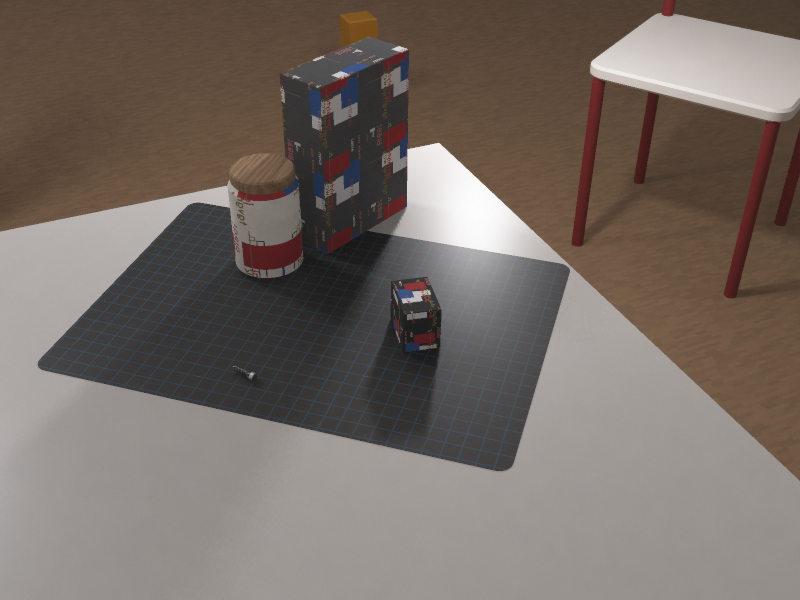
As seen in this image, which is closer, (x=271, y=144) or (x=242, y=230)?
(x=242, y=230)

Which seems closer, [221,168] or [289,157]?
[289,157]

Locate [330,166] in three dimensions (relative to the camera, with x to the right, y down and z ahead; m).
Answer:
(-0.080, -0.153, 1.118)

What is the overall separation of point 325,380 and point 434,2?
3.073 metres

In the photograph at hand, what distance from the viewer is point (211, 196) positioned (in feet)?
4.239

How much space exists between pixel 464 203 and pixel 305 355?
368mm

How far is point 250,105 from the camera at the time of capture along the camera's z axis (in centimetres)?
301.2

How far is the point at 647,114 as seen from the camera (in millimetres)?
2510

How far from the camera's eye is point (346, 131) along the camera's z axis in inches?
43.93

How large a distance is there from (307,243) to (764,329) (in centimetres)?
128.6

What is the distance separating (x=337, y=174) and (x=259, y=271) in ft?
0.474

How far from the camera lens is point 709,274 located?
7.462ft

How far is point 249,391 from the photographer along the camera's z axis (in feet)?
3.198

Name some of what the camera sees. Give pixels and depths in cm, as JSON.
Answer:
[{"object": "box", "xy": [415, 314], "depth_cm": 100.0}]

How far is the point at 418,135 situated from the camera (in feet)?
9.358

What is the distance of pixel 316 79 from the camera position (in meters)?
1.072

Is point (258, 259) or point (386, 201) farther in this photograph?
point (386, 201)

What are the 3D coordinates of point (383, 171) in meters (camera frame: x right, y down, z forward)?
(-0.020, -0.158, 1.201)
